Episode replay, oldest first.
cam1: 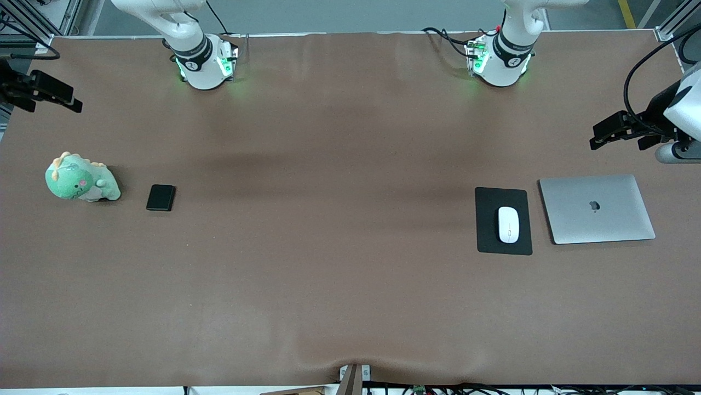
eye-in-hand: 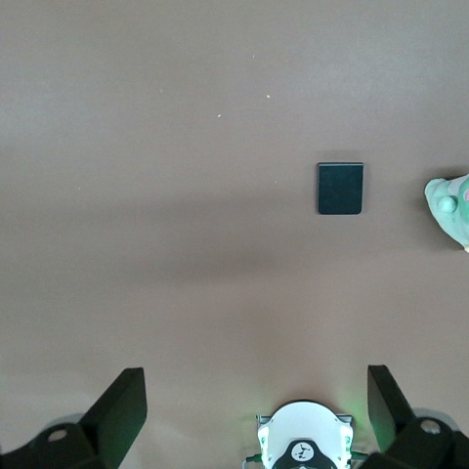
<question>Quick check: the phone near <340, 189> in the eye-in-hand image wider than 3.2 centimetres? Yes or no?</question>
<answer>Yes</answer>
